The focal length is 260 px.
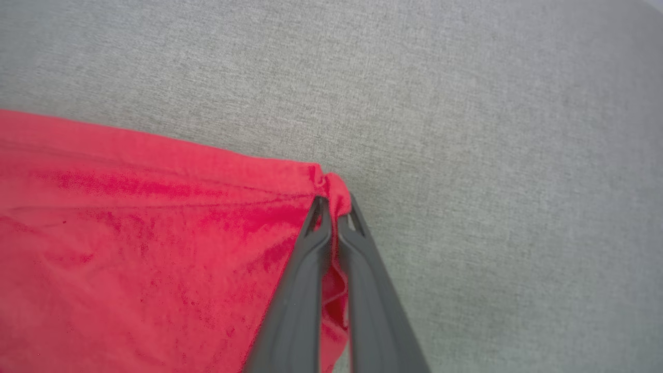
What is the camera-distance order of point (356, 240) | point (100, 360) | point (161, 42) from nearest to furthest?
point (356, 240) → point (100, 360) → point (161, 42)

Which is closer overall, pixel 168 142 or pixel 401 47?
pixel 168 142

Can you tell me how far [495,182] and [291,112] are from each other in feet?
0.43

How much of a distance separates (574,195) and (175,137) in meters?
0.25

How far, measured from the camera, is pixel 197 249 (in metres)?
0.13

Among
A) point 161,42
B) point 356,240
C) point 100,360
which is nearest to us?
point 356,240

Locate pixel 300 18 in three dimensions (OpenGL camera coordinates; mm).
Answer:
(-19, 109, -164)

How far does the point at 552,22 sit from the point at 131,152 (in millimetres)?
299

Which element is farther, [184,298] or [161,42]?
[161,42]

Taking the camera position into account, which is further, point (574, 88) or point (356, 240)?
point (574, 88)

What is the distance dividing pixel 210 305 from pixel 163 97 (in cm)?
12.2

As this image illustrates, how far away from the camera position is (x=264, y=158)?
0.14 metres

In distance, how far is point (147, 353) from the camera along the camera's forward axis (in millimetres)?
123

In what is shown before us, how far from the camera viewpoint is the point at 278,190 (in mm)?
133

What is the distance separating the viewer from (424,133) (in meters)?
0.15

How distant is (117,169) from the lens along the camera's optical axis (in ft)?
0.43

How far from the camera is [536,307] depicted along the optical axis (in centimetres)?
14.2

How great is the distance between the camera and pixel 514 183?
152 millimetres

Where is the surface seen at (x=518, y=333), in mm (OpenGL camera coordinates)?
(108, -86, -139)

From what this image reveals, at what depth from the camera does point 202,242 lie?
0.435ft

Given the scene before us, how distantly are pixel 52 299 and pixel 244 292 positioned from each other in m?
0.10

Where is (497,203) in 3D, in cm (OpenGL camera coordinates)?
(10.0, -1.2, -14.9)

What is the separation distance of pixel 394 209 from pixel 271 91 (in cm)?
10.1
